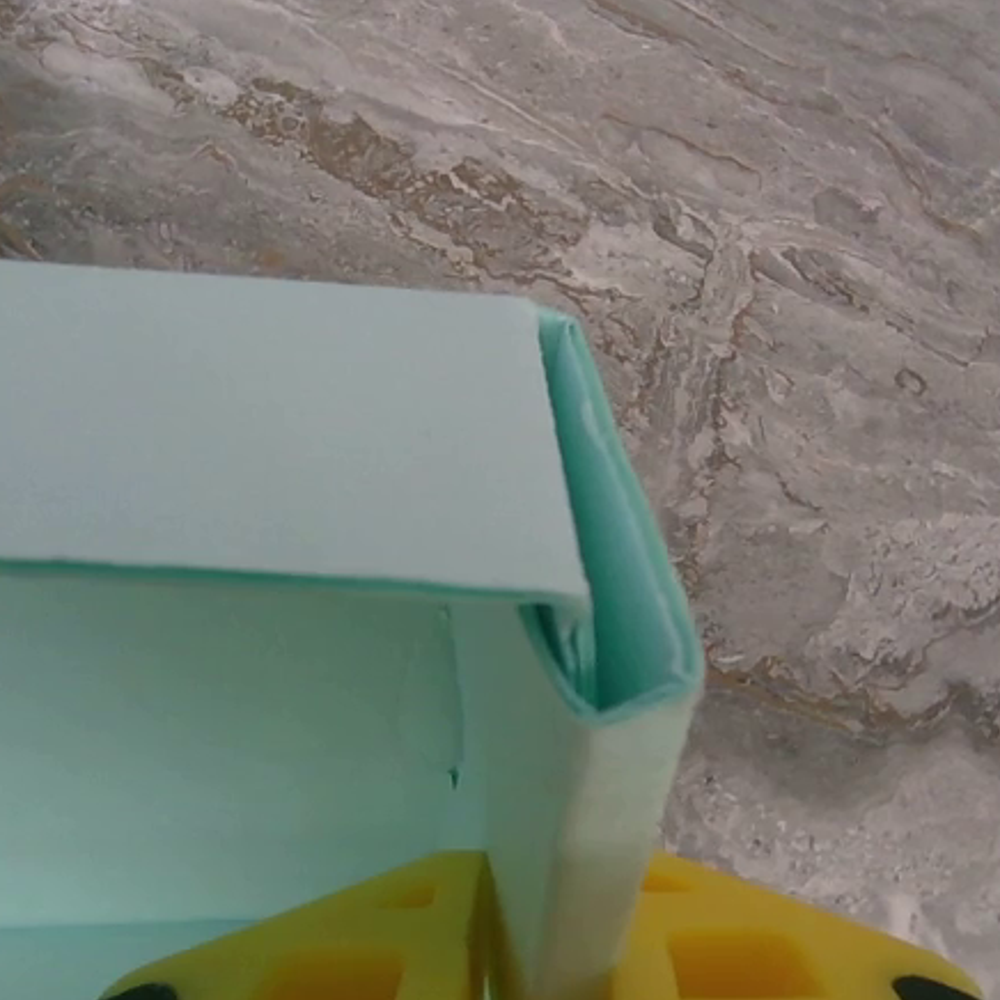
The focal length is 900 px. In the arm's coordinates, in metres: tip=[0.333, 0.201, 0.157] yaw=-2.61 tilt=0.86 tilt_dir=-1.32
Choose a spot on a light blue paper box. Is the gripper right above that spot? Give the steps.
Light blue paper box: at (136, 659)
Going straight down, the gripper lands at: (359, 899)
Error right in the image ≈ -0.044 m
Error up in the image ≈ 0.029 m
Image right, in the arm's axes = (cos(yaw), sin(yaw)) = (cos(-2.61), sin(-2.61)) = (-0.862, -0.507)
Image up, in the arm's axes = (-sin(yaw), cos(yaw)) = (0.507, -0.862)
Move = error right × image right + error up × image up = -0.044 × (-0.862, -0.507) + 0.029 × (0.507, -0.862) = (0.053, -0.003) m
Target = tip + move = (0.333, 0.201) + (0.053, -0.003) = (0.386, 0.198) m
Length of the move = √(0.053² + (-0.003)²) = 0.053 m
Lined up (within 0.02 m)? 0.053 ≥ 0.02, so no
